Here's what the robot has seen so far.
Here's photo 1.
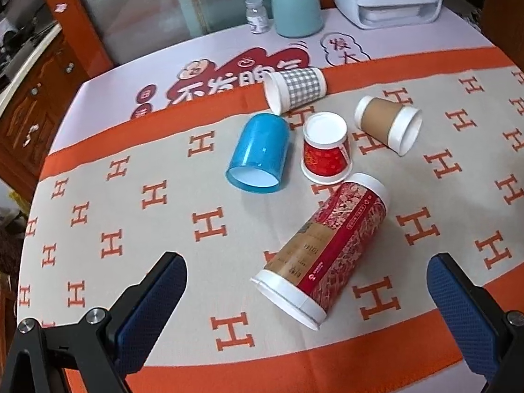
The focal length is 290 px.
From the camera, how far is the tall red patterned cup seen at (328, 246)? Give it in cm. 28
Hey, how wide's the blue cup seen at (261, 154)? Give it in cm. 7
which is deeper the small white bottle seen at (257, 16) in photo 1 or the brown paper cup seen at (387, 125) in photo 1 small white bottle
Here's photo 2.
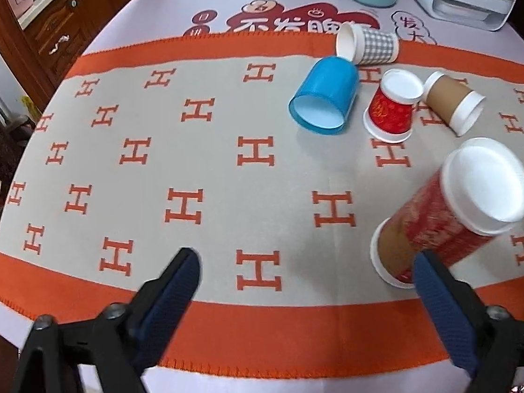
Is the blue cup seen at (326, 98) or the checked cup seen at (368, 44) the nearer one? blue cup
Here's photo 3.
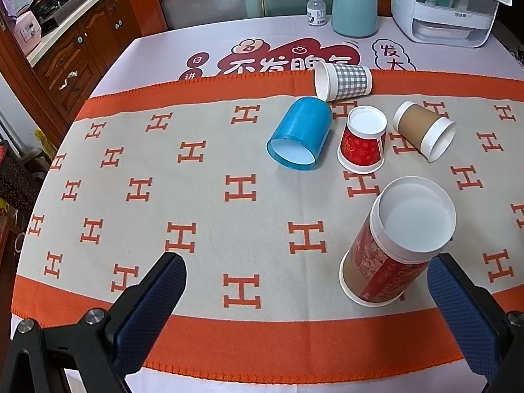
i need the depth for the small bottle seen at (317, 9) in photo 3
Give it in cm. 65
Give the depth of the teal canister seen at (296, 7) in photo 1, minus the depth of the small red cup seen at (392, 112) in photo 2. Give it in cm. 22
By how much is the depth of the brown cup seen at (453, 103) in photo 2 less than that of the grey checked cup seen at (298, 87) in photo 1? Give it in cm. 9
